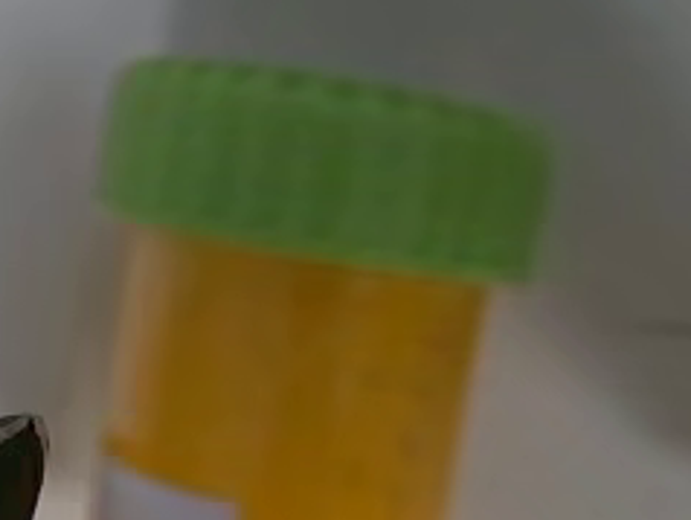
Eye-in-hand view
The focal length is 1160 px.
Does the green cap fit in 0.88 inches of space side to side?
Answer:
yes
